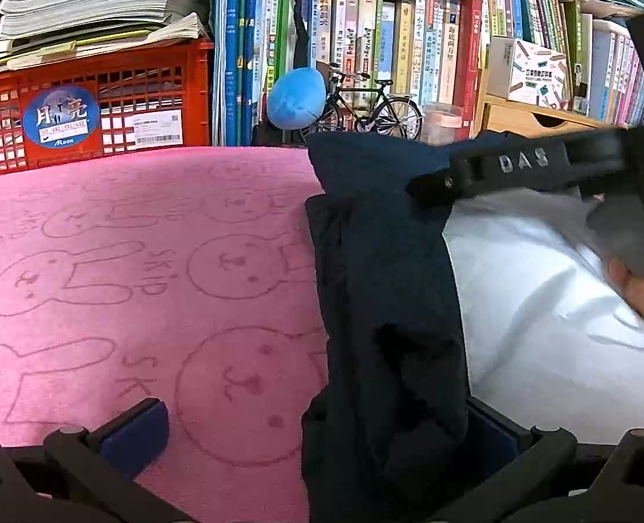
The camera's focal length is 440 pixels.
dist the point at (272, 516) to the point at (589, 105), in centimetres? About 77.1 cm
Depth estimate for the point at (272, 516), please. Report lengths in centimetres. About 11.5 cm
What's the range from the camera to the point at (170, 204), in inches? About 12.9 in
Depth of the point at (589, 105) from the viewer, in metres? About 0.613 m
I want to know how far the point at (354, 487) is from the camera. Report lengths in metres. About 0.115 m
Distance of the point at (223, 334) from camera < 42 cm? Yep
